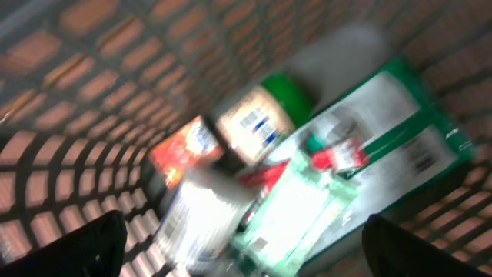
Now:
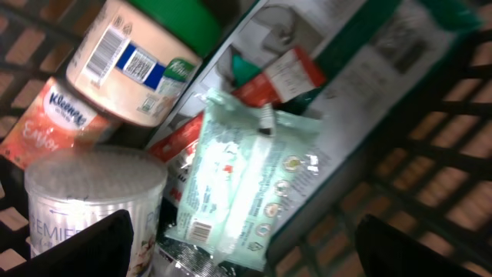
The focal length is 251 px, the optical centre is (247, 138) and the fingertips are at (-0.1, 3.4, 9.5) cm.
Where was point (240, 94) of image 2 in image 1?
[312, 158]
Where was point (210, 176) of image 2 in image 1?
[277, 209]
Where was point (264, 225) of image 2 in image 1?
[302, 252]
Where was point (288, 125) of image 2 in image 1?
[338, 185]
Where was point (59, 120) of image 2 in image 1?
[193, 143]
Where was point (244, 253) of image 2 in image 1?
[282, 269]
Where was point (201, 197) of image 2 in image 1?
[266, 222]
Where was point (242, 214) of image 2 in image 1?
[292, 238]
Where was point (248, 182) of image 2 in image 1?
[303, 217]
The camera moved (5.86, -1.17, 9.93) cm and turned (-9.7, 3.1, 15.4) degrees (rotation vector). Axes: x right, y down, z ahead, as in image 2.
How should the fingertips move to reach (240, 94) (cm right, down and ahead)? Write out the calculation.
Match in image 1: (312, 158)
Lens distortion: small
Corrected for the turn = (312, 158) rotated by (9.7, -3.1, -15.4) degrees = (295, 100)
Disparity in x = 295 - 240 = 55 px
Pixels from centre = 295 - 247 = 48 px
Depth = (focal length * move right - pixels from centre * move ahead) / disparity = (251 * 5.86 - 48 * 9.93) / 55 = (1470.86 - 476.64) / 55 = 994.22 / 55 = 18.1 cm
Right of the camera = (x - centre x) * depth / focal length = (240 - 247) * 18.1 / 251 = -0.5 cm
Down from the camera = (y - centre y) * depth / focal length = (94 - 138) * 18.1 / 251 = -3.2 cm
From the fingertips = (right, down, depth) - fingertips = (-0.5, -3.2, 18.1) - (-0.1, 3.4, 9.5) = (-0.4, -6.6, 8.6) cm
Between the fingers? no
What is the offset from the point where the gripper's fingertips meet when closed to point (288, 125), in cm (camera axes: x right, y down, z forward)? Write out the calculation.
Match in image 1: (338, 185)
Lens distortion: small
Corrected for the turn = (338, 185) rotated by (9.7, -3.1, -15.4) degrees = (326, 119)
Disparity in x = 326 - 288 = 38 px
Pixels from centre = 326 - 247 = 79 px
Depth = (focal length * move right - pixels from centre * move ahead) / disparity = (251 * 5.86 - 79 * 9.93) / 38 = (1470.86 - 784.47) / 38 = 686.39 / 38 = 18.1 cm
Right of the camera = (x - centre x) * depth / focal length = (288 - 247) * 18.1 / 251 = 3.0 cm
Down from the camera = (y - centre y) * depth / focal length = (125 - 138) * 18.1 / 251 = -0.9 cm
From the fingertips = (right, down, depth) - fingertips = (3.0, -0.9, 18.1) - (-0.1, 3.4, 9.5) = (3.1, -4.3, 8.6) cm
Between the fingers? no
